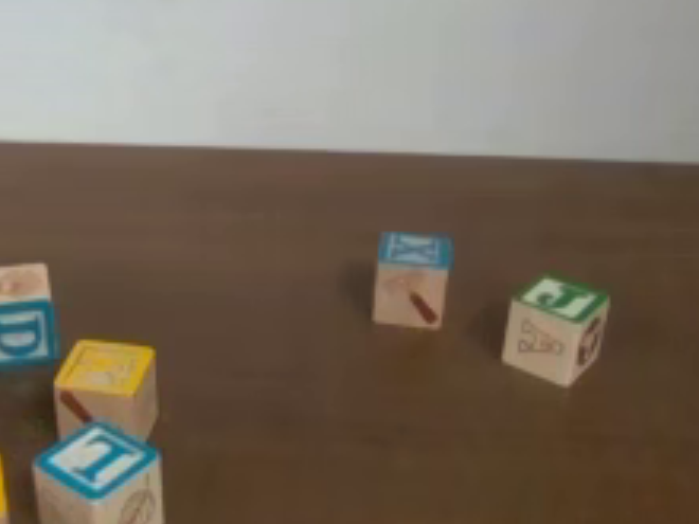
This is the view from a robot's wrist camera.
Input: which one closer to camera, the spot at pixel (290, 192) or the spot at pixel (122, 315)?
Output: The spot at pixel (122, 315)
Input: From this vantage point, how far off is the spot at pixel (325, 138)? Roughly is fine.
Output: 625 mm
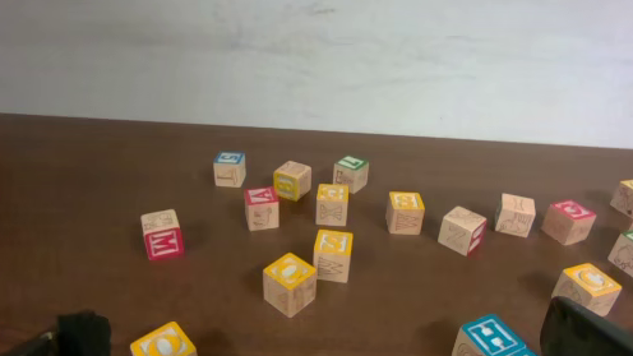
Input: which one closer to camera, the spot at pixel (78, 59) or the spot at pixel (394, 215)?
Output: The spot at pixel (394, 215)
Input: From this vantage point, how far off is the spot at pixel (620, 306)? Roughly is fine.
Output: 336 mm
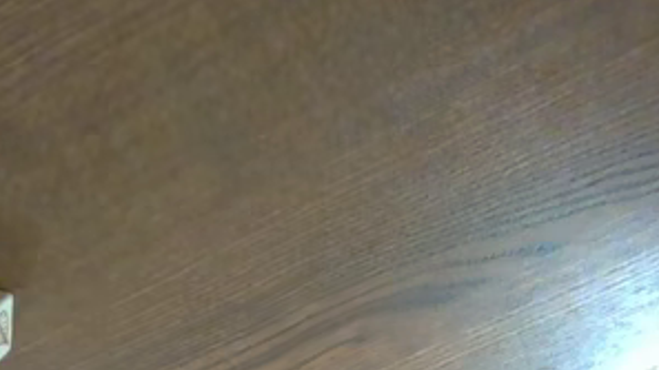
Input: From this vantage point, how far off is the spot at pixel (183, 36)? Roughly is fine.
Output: 316 mm
